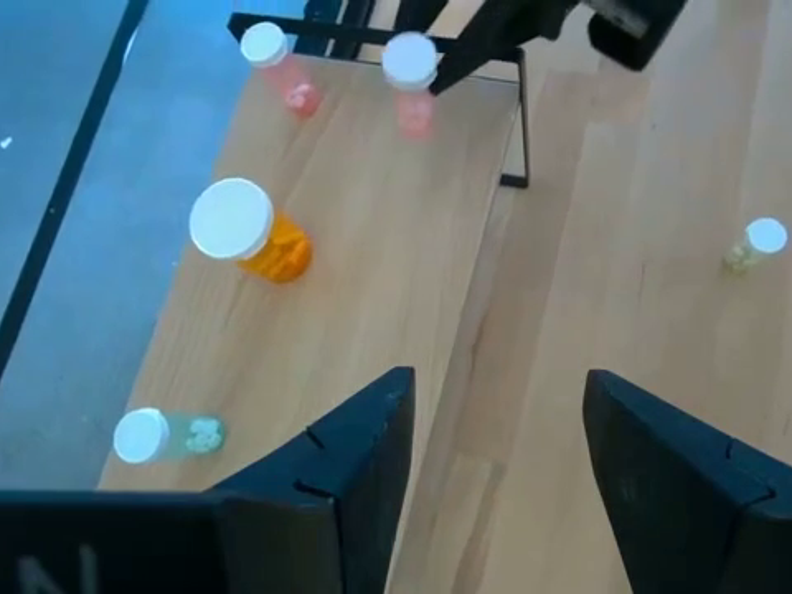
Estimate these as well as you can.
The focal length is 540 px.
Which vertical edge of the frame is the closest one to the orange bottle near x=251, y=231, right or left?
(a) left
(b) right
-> a
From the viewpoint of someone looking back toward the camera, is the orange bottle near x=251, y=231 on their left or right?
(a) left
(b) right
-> b
